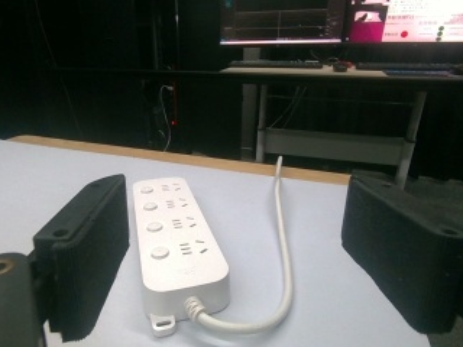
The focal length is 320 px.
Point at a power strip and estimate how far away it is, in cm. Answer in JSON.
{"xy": [184, 266], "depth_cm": 24.8}
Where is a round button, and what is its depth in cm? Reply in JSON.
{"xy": [159, 252], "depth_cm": 26.2}
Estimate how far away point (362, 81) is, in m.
1.081
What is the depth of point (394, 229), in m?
0.078
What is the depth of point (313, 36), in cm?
158.6
